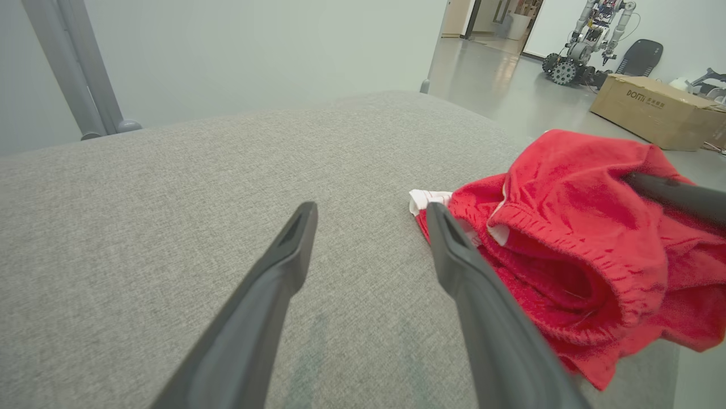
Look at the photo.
**Between the cardboard box at (653, 110) and the garment at (566, 227), which is nearer the lens? Reply in plain English.**
The garment sits closer.

**Please compare point (340, 187) and point (369, 301) and say which is nearer to the camera. Reply in plain English.**
I'd say point (369, 301).

**In this picture, how far from the camera is point (226, 152), in cm? No need to be exact. Reply in plain English.**
Somewhere near 25 cm.

**farther from camera: point (574, 69) or point (299, 262)? Reply in plain English.**
I'd go with point (574, 69).

**Please give distance of the cardboard box at (653, 110) from the garment at (566, 227). [cm] No need to be exact. Reply in plain English.**
approx 281 cm

**Does the camera see point (437, 125) at a greater distance than point (264, 321)? Write 1 for yes and 0 for no.**
1

